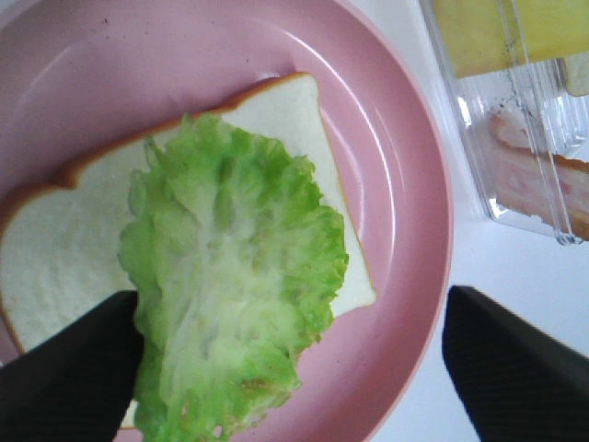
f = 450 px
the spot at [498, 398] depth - 95 mm
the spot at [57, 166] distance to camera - 155 mm
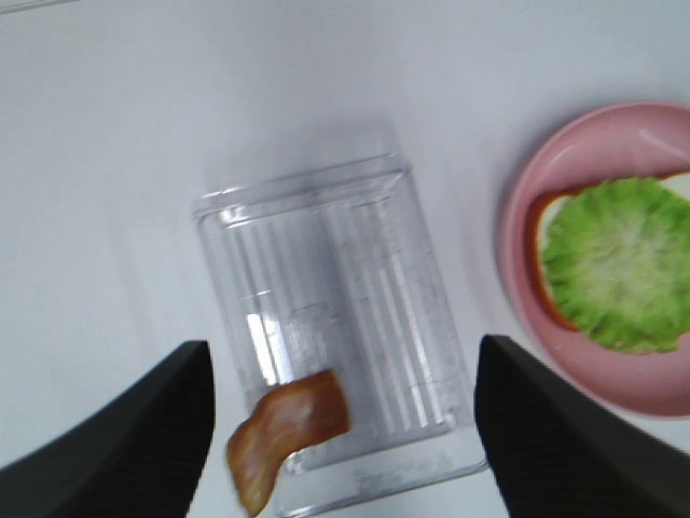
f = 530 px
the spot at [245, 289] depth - 357 mm
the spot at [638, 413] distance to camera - 344 mm
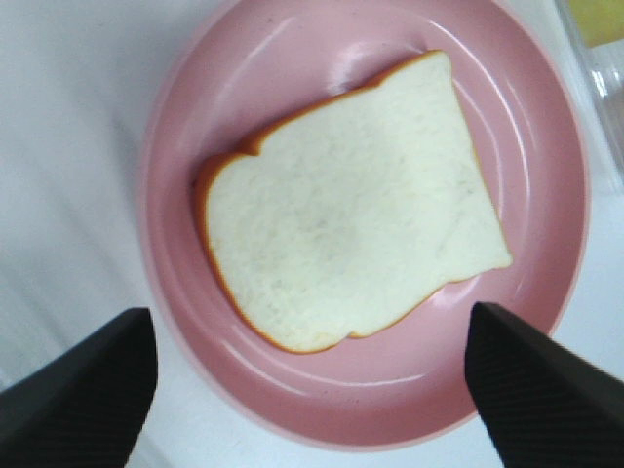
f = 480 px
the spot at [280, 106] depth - 207 mm
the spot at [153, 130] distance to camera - 170 mm
